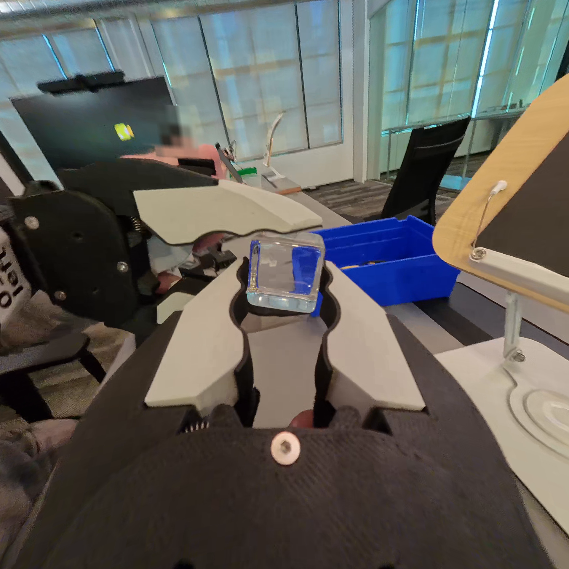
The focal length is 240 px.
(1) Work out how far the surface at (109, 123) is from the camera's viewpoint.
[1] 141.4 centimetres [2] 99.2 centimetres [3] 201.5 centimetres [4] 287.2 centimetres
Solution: [4] 287.2 centimetres
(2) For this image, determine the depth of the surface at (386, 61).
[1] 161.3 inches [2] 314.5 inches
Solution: [1] 161.3 inches
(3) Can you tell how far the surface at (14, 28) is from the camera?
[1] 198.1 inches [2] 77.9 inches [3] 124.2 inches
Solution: [3] 124.2 inches
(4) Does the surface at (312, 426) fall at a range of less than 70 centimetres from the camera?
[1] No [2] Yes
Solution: [2] Yes
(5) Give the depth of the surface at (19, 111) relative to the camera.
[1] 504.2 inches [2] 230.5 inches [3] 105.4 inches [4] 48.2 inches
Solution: [3] 105.4 inches
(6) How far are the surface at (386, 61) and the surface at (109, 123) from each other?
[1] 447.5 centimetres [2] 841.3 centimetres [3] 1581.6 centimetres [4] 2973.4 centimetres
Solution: [1] 447.5 centimetres
